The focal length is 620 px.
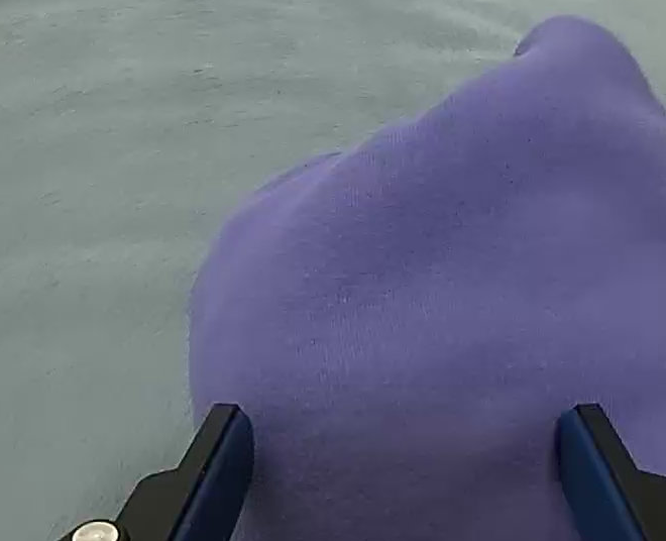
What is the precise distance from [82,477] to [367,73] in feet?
0.732

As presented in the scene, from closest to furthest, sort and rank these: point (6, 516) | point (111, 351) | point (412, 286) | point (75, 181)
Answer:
point (412, 286)
point (6, 516)
point (111, 351)
point (75, 181)

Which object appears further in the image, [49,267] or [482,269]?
[49,267]

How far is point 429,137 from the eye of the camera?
0.411 ft

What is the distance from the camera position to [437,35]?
1.040 feet

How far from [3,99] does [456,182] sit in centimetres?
25.3

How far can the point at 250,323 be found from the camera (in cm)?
12.5

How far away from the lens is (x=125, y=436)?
0.656ft

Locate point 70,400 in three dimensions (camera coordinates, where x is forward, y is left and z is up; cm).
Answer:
(20.4, 9.4, -4.6)

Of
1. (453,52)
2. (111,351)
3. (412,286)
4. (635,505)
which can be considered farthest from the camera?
(453,52)

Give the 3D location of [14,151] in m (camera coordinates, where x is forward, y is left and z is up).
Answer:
(0.257, 0.148, 0.054)

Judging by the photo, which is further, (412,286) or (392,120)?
(392,120)

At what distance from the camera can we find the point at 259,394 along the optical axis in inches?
4.60

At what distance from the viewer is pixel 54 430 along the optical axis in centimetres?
19.8

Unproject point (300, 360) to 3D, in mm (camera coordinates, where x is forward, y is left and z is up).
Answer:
(116, 6, -17)

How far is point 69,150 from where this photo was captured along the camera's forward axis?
0.260 metres

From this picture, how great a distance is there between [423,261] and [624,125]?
0.201 ft

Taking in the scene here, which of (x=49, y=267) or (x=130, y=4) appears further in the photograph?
(x=130, y=4)

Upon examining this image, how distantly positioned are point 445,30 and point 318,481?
0.919ft

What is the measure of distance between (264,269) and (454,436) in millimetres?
51

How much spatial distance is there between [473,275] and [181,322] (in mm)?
135

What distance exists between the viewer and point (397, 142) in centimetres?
12.6

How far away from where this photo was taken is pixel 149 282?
0.230 meters
